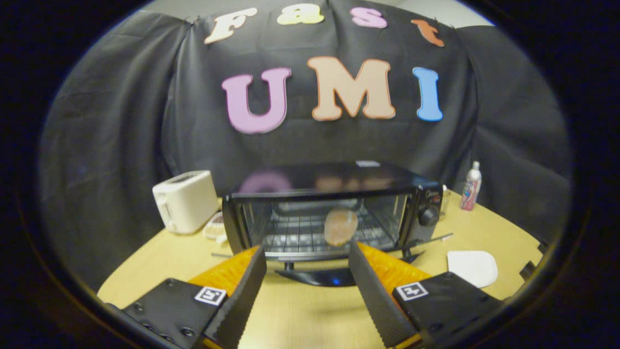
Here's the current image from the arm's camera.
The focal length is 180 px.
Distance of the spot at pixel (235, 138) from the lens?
Roughly 702 millimetres.
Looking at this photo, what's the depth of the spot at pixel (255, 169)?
737 millimetres, roughly.
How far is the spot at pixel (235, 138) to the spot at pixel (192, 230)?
Best guess: 451 millimetres.
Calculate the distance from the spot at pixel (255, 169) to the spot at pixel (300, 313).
Around 636 millimetres.
